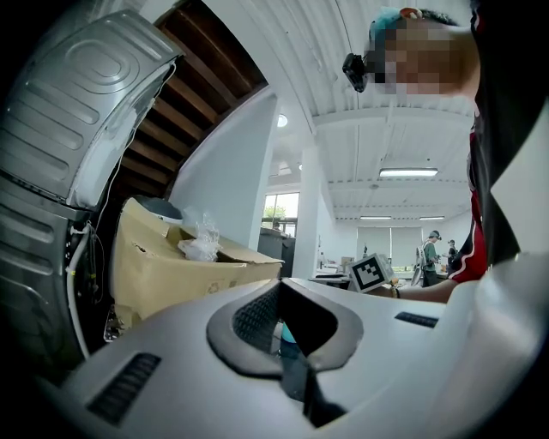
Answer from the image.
Tell me how far into the scene the spot at (343, 195) sits, measured from the camera. I need it in metres. Digits only.
3.90
Which one is farther, camera-wise: the spot at (360, 126) or the spot at (363, 187)?
spot at (363, 187)
Please compare the spot at (327, 171) and the spot at (387, 201) and say which is nearer to the camera.
spot at (327, 171)
Estimate the extra distance from the camera to the spot at (288, 126) compared with the spot at (232, 285). I need it in metres. Digits only.
1.39
